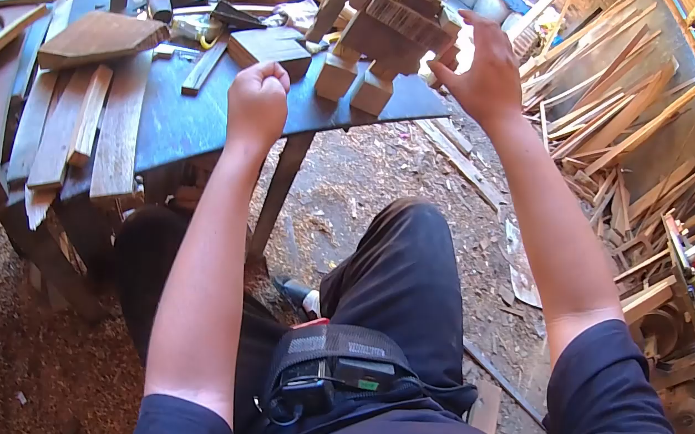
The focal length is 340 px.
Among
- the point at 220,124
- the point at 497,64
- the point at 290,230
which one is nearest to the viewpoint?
the point at 497,64

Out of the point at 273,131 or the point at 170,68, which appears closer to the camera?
the point at 273,131

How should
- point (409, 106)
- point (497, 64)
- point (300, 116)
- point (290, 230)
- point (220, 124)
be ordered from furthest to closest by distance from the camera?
point (290, 230) > point (409, 106) > point (300, 116) > point (220, 124) > point (497, 64)

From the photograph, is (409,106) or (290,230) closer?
(409,106)

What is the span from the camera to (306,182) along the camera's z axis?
4.503ft

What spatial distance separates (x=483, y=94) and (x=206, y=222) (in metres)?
0.322

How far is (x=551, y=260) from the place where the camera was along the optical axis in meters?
0.306

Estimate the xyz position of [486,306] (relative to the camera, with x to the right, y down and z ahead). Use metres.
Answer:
(0.665, 0.418, 1.501)

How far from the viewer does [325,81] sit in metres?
0.466

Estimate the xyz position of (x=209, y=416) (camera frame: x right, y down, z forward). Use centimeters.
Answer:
(-12.0, 16.2, 23.3)

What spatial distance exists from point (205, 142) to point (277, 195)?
40.4cm

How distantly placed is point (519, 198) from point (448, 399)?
306 millimetres

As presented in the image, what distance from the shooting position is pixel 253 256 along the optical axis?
992mm

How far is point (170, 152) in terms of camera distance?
33.6cm

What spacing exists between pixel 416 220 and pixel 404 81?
27.1 centimetres

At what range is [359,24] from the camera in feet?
1.292

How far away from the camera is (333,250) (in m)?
1.266

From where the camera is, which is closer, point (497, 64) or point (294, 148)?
point (497, 64)

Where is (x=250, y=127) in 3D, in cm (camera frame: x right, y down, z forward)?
(-9.8, -9.2, 32.8)

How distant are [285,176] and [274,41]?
30.4cm

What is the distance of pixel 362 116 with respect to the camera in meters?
0.501

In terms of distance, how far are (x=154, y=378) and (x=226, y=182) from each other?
191mm

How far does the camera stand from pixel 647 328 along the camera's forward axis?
4.452ft
